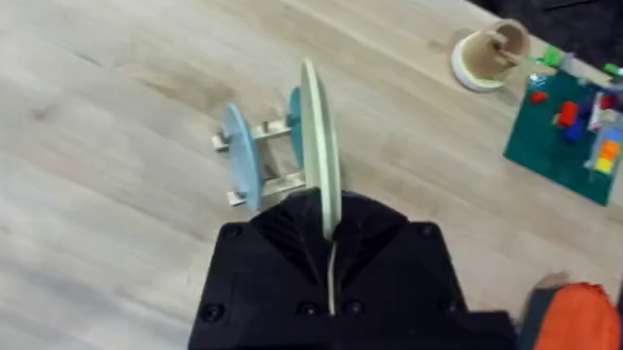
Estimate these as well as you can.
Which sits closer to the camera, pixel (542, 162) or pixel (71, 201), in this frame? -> pixel (71, 201)
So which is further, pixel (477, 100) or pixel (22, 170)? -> pixel (477, 100)
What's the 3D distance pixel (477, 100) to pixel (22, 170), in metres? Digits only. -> 0.561
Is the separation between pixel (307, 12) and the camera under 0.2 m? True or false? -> False
